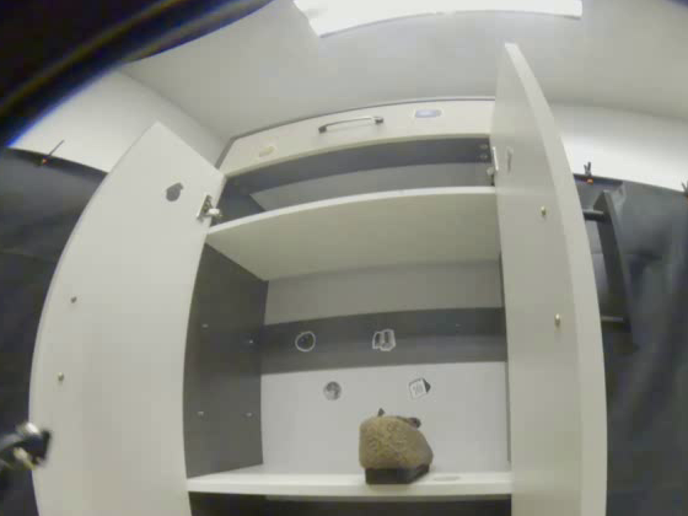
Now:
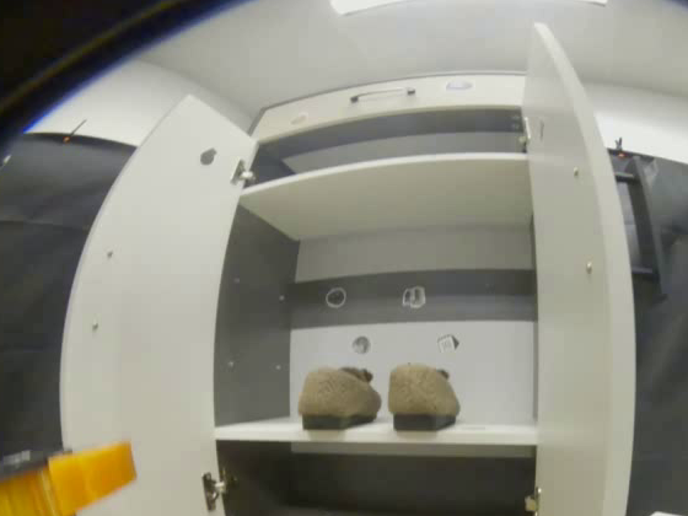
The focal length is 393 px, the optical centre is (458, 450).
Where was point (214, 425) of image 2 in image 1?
[186, 477]
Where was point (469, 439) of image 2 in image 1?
[443, 489]
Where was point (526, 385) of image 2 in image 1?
[498, 428]
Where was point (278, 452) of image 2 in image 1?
[252, 505]
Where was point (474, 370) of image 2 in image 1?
[447, 416]
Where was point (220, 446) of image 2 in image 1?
[193, 498]
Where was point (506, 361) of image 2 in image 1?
[478, 404]
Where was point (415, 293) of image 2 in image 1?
[385, 335]
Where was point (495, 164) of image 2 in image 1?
[464, 198]
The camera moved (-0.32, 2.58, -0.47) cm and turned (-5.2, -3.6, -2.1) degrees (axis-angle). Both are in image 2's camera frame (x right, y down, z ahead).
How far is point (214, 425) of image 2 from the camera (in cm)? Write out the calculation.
Match in image 1: (186, 477)
Lens distortion: too large to triangulate
Depth: about 50.0 cm
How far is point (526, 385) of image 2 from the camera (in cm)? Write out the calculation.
Match in image 1: (498, 428)
Lens distortion: too large to triangulate
Depth: about 71.8 cm
